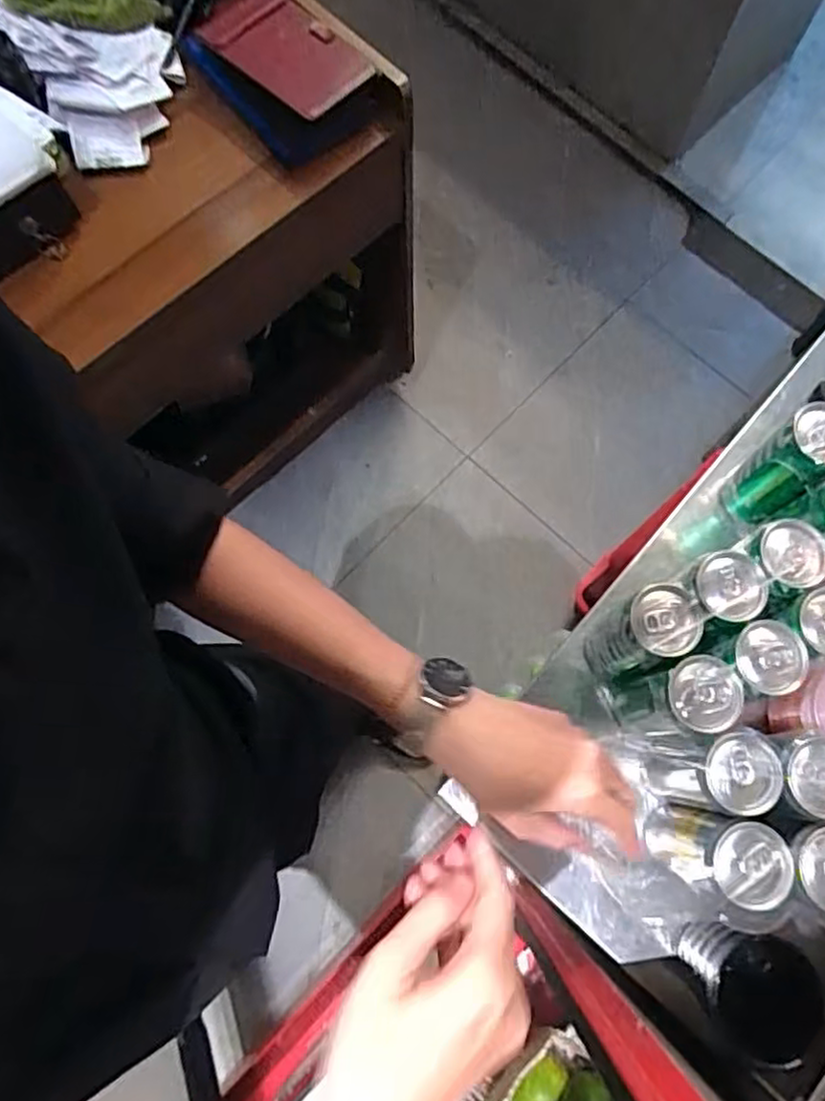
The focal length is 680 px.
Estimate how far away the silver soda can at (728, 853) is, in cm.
50.9
